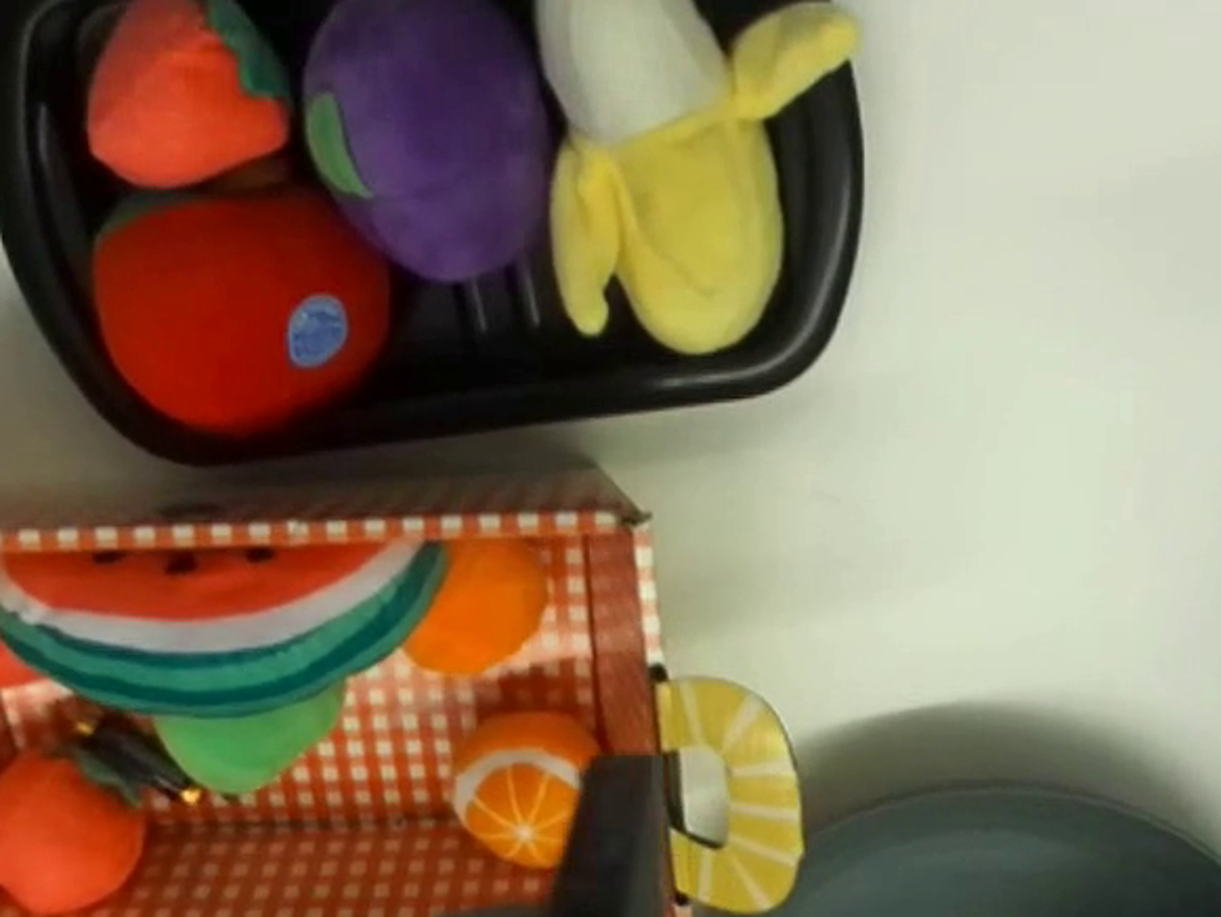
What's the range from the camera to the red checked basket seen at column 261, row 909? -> 53.7 cm
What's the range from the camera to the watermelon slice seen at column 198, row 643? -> 44.6 cm
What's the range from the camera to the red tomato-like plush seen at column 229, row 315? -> 43.1 cm
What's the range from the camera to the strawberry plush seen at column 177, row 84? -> 41.2 cm
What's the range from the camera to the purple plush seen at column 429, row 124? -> 40.9 cm
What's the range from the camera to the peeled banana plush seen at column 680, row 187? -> 42.5 cm
